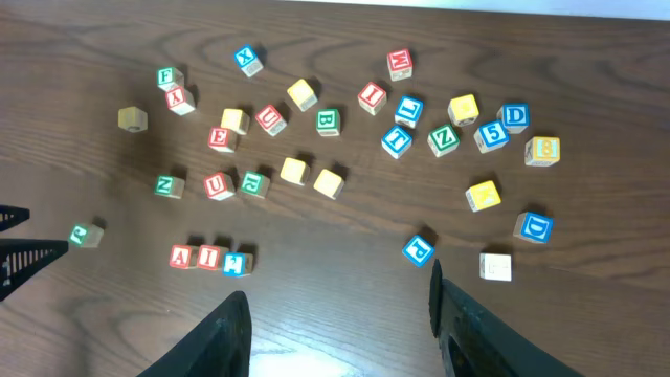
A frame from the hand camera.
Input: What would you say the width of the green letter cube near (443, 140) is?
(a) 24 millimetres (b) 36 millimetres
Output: (b) 36 millimetres
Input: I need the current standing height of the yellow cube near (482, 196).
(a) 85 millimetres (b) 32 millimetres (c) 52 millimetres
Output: (b) 32 millimetres
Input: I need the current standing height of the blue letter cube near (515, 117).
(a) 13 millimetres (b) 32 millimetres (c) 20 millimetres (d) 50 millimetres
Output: (b) 32 millimetres
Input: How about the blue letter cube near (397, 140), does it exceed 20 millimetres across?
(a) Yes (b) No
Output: (a) Yes
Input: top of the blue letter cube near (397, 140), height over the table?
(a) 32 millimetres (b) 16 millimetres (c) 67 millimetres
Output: (a) 32 millimetres
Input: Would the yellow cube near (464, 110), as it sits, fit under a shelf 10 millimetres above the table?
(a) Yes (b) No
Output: (b) No
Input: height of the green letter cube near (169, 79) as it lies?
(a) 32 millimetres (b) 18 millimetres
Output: (a) 32 millimetres
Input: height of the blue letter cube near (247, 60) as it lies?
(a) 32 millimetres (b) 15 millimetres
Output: (a) 32 millimetres
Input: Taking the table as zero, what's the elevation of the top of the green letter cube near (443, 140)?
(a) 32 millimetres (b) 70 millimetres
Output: (a) 32 millimetres
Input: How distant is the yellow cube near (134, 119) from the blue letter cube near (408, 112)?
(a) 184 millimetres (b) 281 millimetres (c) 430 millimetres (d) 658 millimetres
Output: (c) 430 millimetres
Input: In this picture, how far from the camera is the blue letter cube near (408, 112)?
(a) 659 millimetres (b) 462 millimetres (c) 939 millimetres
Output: (b) 462 millimetres
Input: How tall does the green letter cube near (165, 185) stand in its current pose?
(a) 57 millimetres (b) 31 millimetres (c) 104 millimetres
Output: (b) 31 millimetres
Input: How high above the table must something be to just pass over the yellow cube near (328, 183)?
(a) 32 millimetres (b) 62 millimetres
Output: (a) 32 millimetres
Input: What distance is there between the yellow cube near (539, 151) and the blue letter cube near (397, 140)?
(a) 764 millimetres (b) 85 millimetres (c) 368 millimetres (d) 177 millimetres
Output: (d) 177 millimetres
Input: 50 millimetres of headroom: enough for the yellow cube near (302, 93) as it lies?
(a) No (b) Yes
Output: (b) Yes
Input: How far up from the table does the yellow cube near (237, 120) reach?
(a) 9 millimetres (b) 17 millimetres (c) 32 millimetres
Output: (c) 32 millimetres
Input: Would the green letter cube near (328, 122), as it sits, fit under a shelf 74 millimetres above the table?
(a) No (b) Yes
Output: (b) Yes
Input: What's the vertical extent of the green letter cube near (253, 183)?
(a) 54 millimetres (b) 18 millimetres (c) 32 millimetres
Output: (c) 32 millimetres
